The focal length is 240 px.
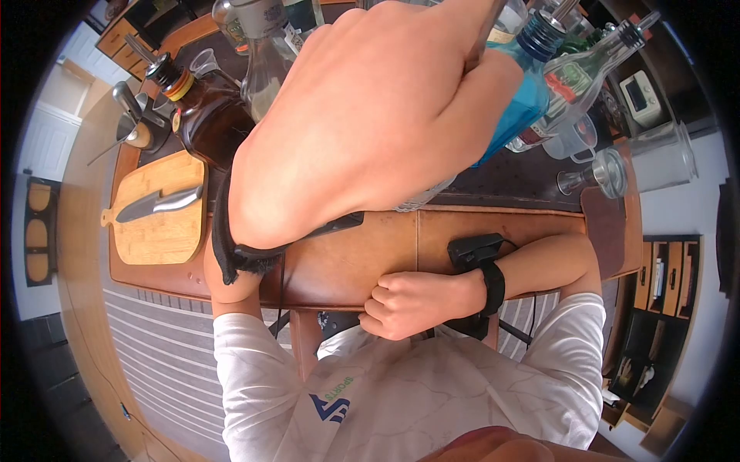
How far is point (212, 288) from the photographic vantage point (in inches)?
8.62

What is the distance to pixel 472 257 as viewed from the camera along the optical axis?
10.21 inches

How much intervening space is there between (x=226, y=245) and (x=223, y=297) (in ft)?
0.536

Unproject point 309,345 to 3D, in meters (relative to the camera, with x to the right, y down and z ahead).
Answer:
(-0.169, 0.275, 0.549)

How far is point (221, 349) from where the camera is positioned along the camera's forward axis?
0.623 feet

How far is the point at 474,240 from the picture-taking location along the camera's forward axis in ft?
0.896

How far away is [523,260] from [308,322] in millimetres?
504

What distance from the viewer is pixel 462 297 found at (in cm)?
24.5

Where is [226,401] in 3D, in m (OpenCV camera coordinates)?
(-0.148, 0.164, 0.159)

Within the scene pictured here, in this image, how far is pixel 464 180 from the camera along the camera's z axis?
0.988ft

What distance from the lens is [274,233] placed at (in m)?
0.086

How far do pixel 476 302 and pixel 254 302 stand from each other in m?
0.257

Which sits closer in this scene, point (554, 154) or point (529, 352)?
point (529, 352)

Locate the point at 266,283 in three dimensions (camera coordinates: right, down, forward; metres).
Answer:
(-0.140, 0.059, 0.280)

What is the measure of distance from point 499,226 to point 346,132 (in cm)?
29.7

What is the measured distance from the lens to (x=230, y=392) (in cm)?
16.3

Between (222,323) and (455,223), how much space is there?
0.302m

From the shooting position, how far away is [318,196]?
7.8 cm

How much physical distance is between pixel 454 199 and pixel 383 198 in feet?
0.785
